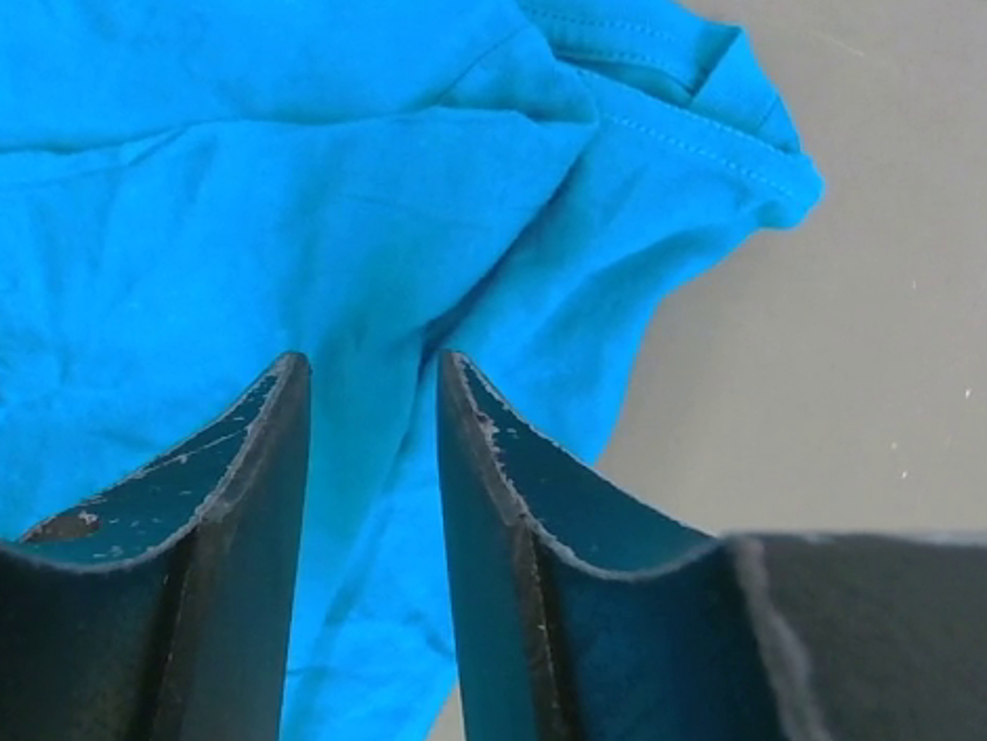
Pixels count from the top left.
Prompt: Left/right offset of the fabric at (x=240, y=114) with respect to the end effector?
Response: left by 3.1 centimetres

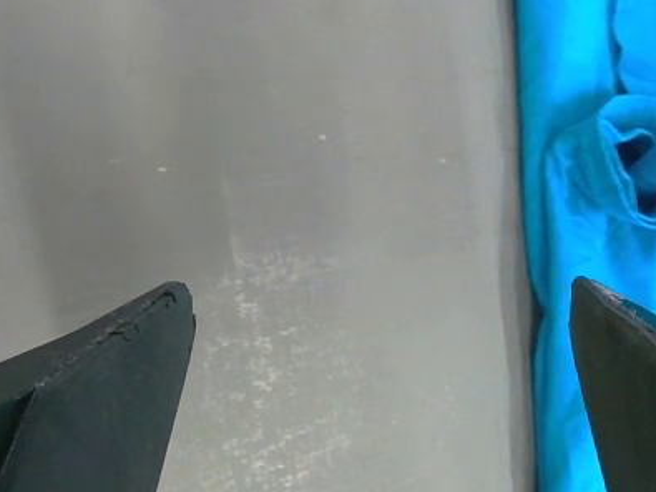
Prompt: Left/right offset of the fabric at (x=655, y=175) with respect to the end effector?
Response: right by 11.4 centimetres

